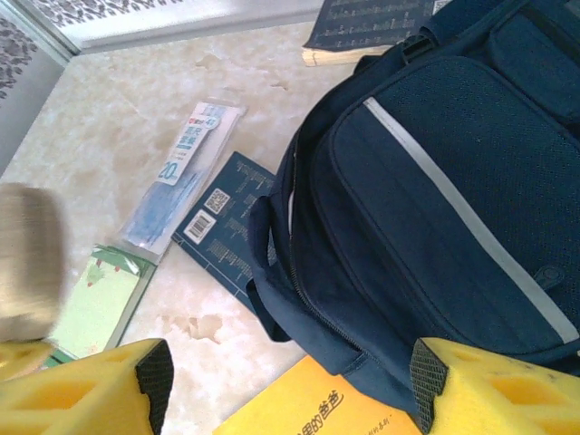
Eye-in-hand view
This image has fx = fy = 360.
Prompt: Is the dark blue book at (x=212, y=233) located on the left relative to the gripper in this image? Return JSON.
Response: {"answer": true}

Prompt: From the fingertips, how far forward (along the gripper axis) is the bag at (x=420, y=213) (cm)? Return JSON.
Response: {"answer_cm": 15.6}

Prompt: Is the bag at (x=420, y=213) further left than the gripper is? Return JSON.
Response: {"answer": false}

